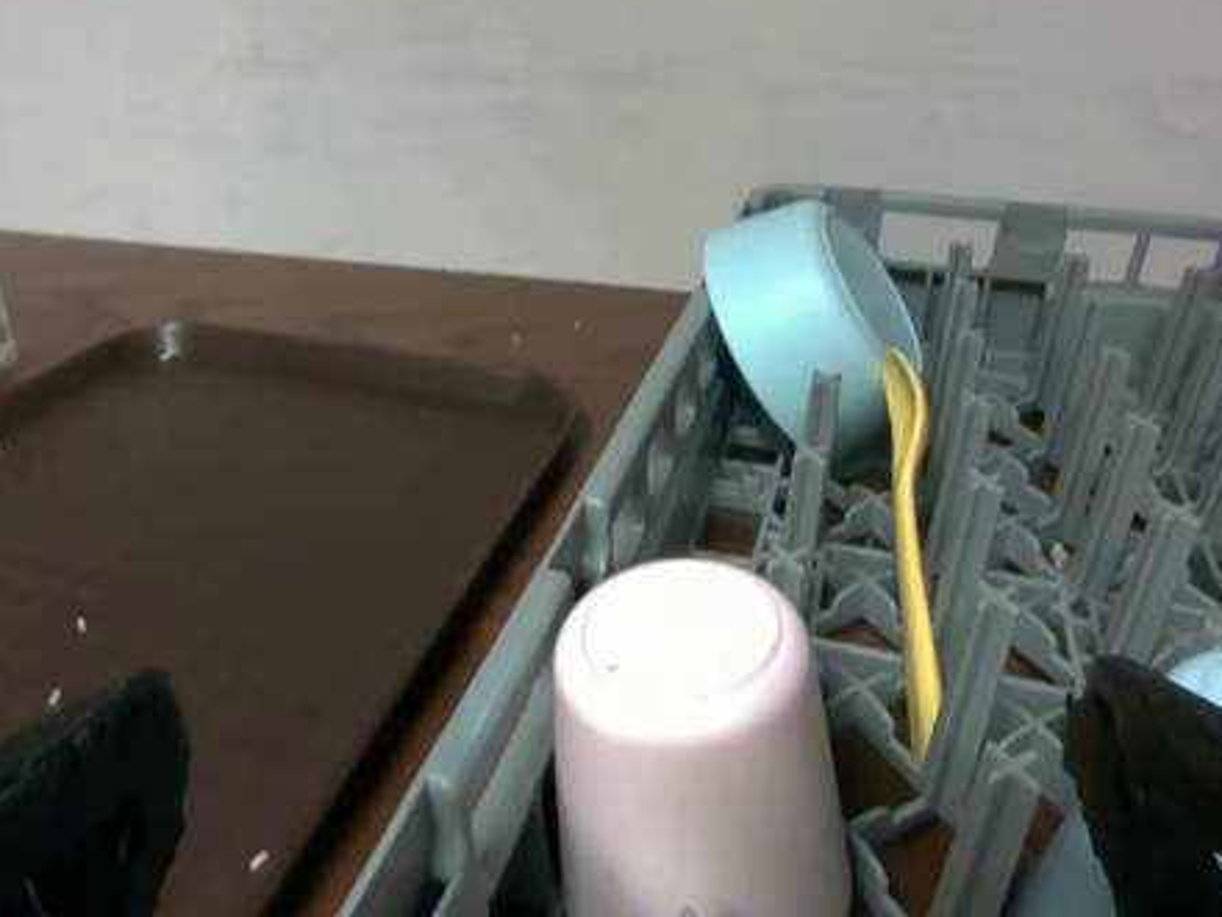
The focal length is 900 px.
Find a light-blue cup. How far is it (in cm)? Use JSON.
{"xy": [806, 304], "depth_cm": 35.3}
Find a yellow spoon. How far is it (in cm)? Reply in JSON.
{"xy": [906, 401], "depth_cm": 34.6}
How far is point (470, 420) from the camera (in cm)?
47.5
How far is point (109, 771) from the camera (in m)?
0.082
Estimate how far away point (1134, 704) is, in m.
0.082
